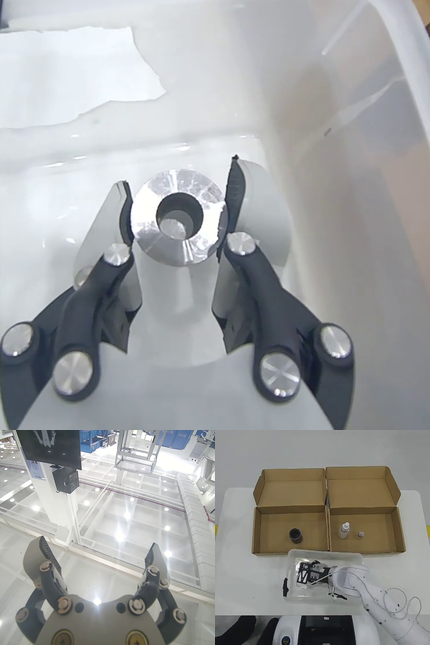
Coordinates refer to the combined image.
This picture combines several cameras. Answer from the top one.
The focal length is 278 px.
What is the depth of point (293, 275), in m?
0.151
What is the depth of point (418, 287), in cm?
7.7
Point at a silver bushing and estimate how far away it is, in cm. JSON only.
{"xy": [175, 251], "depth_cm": 10.2}
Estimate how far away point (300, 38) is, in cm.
9.7
